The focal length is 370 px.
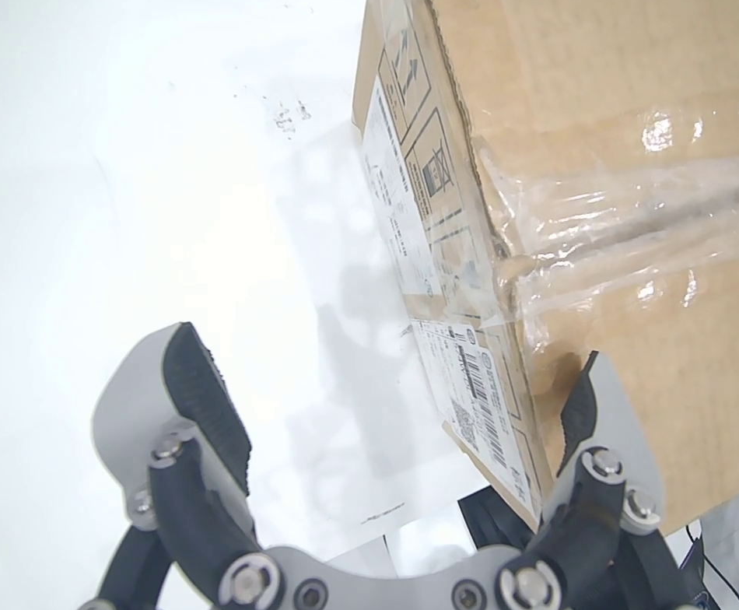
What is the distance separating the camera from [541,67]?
0.108 meters

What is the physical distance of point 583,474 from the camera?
0.242 feet

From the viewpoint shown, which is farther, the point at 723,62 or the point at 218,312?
the point at 218,312

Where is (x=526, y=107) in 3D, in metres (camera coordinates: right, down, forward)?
(0.045, -0.057, 0.108)

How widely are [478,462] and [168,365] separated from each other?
0.172 m

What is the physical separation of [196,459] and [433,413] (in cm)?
22.8

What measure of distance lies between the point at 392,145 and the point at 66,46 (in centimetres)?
23.8

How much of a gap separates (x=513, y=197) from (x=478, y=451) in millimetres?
145

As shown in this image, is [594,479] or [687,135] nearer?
[594,479]

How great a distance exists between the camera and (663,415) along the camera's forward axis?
12.1 centimetres

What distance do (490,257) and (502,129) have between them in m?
0.036

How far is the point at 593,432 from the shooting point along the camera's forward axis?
85mm

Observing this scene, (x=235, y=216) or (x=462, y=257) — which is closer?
(x=462, y=257)

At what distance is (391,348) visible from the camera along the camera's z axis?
27.6cm

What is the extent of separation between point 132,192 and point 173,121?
2.11 inches

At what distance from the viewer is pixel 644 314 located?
11.7cm

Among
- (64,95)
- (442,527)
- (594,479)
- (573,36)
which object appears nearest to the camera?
(594,479)

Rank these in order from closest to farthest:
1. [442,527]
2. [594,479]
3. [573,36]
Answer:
[594,479], [573,36], [442,527]

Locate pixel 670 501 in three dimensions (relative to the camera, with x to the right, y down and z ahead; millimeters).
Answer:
(114, 74, 123)

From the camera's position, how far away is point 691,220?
11.4cm

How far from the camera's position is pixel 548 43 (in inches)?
4.24

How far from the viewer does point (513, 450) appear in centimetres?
14.1

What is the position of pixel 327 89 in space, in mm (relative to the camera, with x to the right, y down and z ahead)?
(-28, -147, 265)
